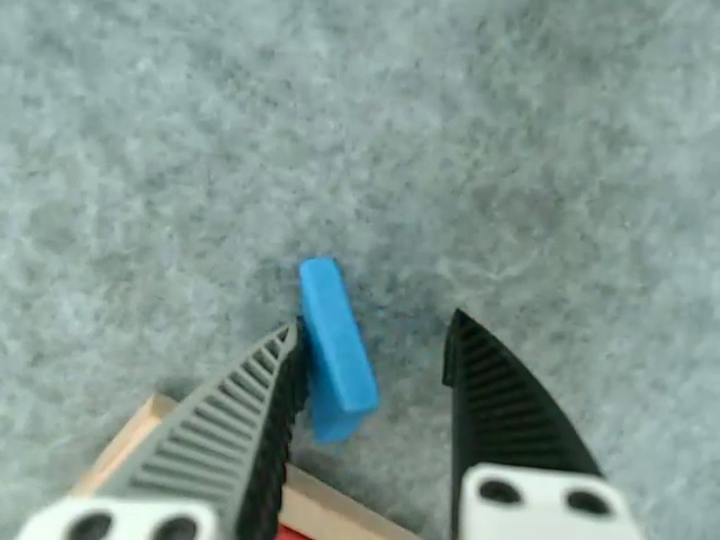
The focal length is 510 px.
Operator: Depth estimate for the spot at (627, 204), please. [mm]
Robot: 129
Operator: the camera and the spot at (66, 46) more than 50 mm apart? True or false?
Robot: True
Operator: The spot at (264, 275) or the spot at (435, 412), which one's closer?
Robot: spot at (264, 275)
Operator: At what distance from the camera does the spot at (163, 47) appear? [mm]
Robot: 98
